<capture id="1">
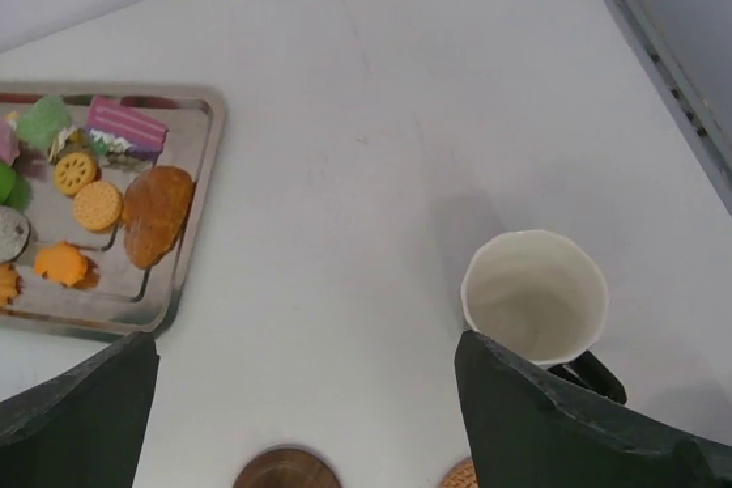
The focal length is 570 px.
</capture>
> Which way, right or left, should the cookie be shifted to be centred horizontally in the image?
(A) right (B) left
A
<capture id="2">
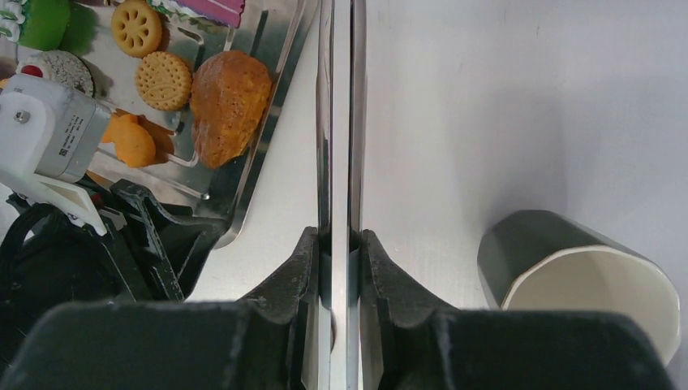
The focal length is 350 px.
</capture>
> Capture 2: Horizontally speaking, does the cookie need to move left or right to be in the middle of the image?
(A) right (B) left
A
